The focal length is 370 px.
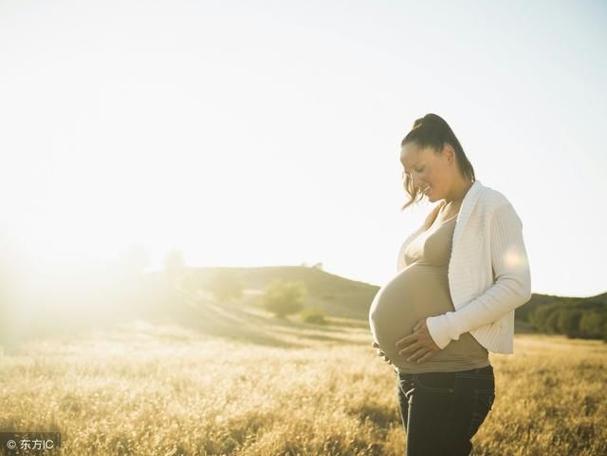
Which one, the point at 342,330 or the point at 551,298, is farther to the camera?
the point at 551,298

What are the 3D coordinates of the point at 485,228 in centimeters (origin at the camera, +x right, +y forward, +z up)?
(97, 199, 0)

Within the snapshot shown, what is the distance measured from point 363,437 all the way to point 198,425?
5.69ft

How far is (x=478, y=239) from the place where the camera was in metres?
2.02

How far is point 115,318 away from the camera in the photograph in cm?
3275

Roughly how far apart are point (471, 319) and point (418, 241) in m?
0.63

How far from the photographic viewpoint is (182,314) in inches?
1662

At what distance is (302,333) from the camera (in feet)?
99.5

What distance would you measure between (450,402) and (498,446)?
2.91m

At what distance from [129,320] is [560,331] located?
54531 millimetres

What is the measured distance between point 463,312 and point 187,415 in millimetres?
3461

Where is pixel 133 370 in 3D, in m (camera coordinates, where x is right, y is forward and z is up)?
(-3.31, 7.24, -2.75)

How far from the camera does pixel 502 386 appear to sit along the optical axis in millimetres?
7141

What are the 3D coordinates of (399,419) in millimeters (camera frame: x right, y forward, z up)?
(1250, 4840, -2481)

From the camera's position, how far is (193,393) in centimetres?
533

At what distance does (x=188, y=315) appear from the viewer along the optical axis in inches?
1645

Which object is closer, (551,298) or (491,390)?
(491,390)

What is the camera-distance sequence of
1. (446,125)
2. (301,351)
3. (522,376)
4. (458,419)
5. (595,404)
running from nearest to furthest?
(458,419), (446,125), (595,404), (522,376), (301,351)

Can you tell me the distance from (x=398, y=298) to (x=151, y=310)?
45.3 metres

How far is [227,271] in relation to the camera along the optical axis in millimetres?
64125

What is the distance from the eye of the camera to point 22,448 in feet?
10.6

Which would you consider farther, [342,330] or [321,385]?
[342,330]

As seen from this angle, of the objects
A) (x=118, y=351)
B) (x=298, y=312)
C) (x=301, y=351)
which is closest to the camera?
(x=118, y=351)
